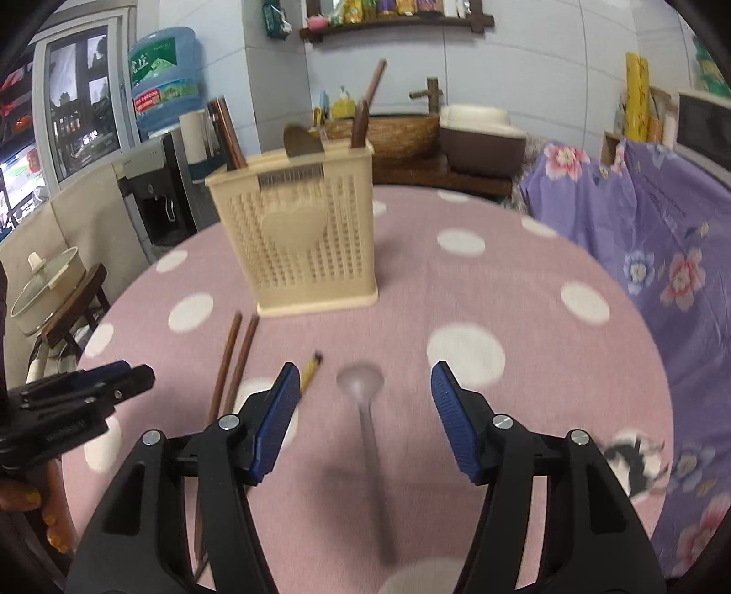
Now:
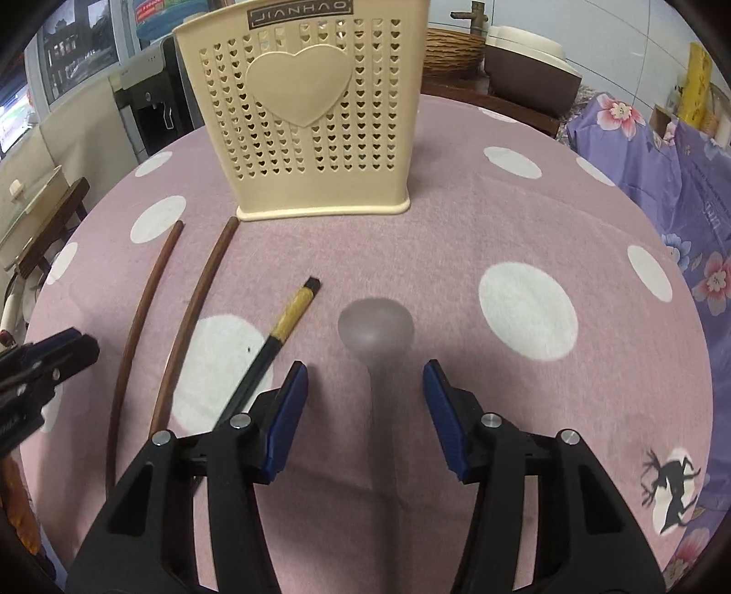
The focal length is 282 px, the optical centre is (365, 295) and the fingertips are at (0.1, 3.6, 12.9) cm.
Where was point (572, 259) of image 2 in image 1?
[504, 312]
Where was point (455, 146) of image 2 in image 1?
[414, 238]
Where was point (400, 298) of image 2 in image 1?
[374, 360]
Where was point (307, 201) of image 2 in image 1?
[307, 300]
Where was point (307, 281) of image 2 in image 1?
[313, 356]
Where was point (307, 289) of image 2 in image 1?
[313, 361]
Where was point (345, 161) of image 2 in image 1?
[329, 270]
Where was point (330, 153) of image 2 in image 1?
[319, 266]
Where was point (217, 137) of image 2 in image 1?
[243, 259]
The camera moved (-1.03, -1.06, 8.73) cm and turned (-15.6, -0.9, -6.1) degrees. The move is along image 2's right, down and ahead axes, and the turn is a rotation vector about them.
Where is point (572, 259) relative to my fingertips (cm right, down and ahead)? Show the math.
Same point in image 1: (504, 312)
Lens distortion: too large to triangulate
Depth by eye ~ 17.1 cm
Right of the camera ~ 15.8 cm
Down from the camera ~ -2.8 cm
Offset = (right, down, depth) - fingertips = (15.8, -2.8, 17.1) - (0.1, 3.6, 12.9) = (15.7, -6.4, 4.2) cm
Is that point where the fingertips would close? no
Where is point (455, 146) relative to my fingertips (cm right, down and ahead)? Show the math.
Same point in image 1: (414, 238)
Lens distortion: too large to triangulate
Depth by eye ~ 26.9 cm
Right of the camera ~ 10.0 cm
Down from the camera ~ -16.5 cm
Offset = (right, down, depth) - fingertips = (10.0, -16.5, 26.9) - (0.1, 3.6, 12.9) = (9.9, -20.1, 14.0) cm
Is that point where the fingertips would close? no
